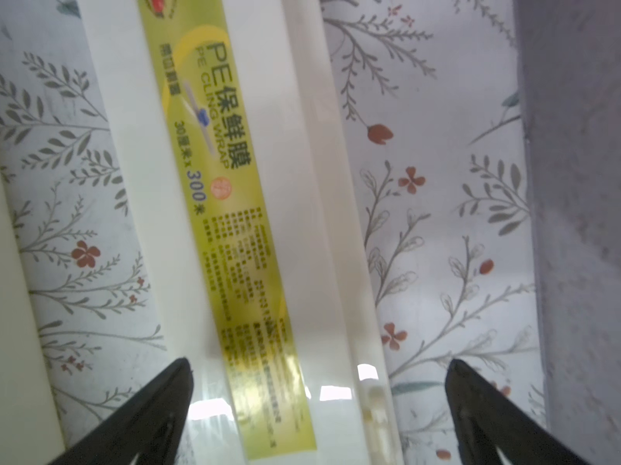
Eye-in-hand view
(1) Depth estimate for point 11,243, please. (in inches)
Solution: 5.7 in
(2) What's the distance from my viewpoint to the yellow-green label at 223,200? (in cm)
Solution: 10.7 cm
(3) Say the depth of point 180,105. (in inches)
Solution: 4.1 in
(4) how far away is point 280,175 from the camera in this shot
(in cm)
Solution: 10.7 cm
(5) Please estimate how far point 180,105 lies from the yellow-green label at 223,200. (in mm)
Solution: 38 mm
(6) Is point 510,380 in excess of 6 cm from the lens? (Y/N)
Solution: Y
